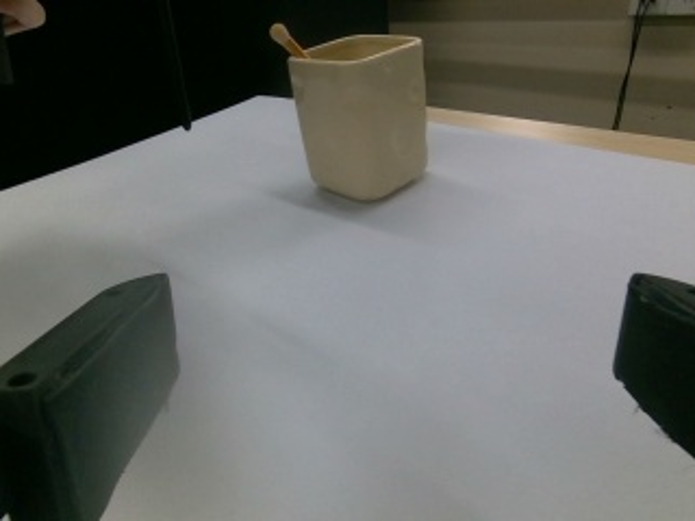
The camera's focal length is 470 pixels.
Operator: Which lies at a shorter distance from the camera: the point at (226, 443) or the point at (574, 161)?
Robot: point at (226, 443)
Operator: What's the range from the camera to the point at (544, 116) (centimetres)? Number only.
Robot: 146.3
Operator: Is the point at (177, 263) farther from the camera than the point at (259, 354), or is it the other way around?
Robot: point at (177, 263)
